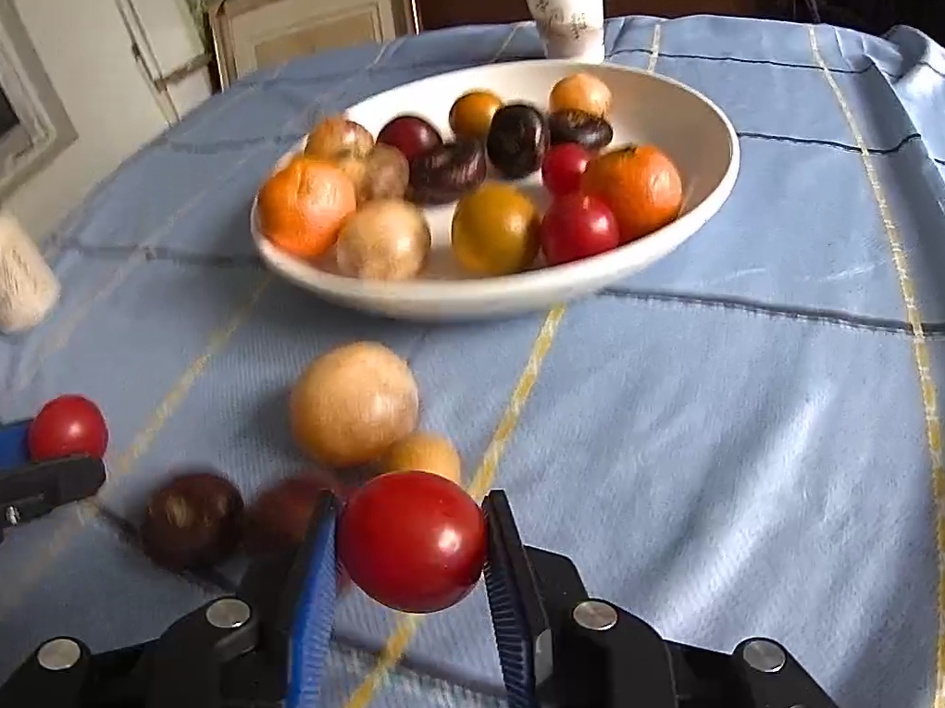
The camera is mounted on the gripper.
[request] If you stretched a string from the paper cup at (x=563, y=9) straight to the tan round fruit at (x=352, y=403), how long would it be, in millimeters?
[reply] Best guess: 394 millimeters.
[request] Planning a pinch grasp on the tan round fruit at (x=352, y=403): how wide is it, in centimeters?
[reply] Around 4.6 centimeters across.
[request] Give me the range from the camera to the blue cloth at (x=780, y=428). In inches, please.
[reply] Roughly 6.4 inches from the viewpoint.
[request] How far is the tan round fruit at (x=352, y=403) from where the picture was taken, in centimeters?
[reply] It's about 18.8 centimeters away.
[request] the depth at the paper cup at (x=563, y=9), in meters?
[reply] Estimated at 0.393 meters.
